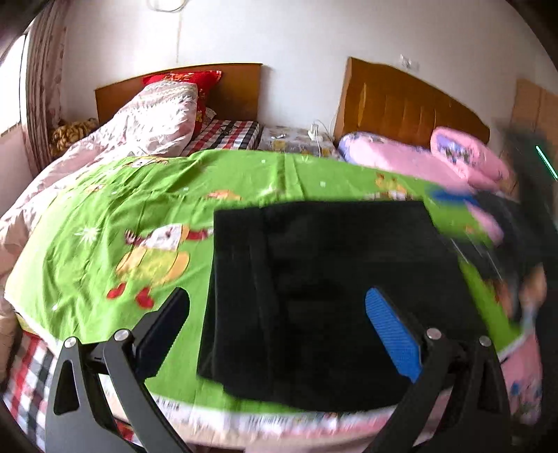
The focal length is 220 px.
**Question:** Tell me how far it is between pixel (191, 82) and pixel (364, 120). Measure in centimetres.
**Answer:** 120.9

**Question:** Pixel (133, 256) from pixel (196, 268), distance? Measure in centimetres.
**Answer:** 9.6

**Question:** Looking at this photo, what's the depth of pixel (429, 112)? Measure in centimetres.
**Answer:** 123.9

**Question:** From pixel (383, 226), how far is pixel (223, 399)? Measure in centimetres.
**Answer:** 26.3

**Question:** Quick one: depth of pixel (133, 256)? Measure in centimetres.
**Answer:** 24.0

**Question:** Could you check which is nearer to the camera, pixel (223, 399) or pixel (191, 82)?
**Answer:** pixel (223, 399)

